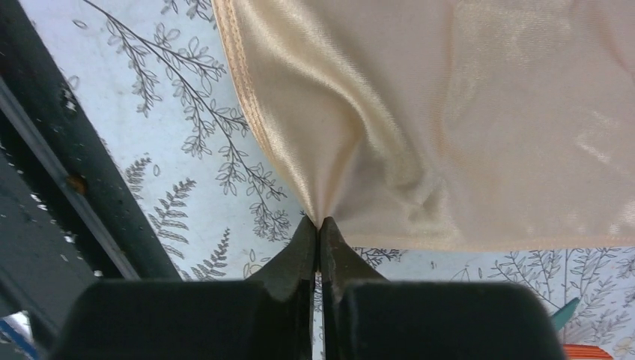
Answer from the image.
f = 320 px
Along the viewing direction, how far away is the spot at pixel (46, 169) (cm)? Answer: about 14.2 centimeters
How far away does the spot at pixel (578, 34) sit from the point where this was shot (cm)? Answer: about 12.4 centimeters
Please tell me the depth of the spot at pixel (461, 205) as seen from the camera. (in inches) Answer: about 6.0 inches
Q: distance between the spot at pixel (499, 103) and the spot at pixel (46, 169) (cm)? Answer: about 19.9 centimeters
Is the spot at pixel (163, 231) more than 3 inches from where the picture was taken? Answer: yes
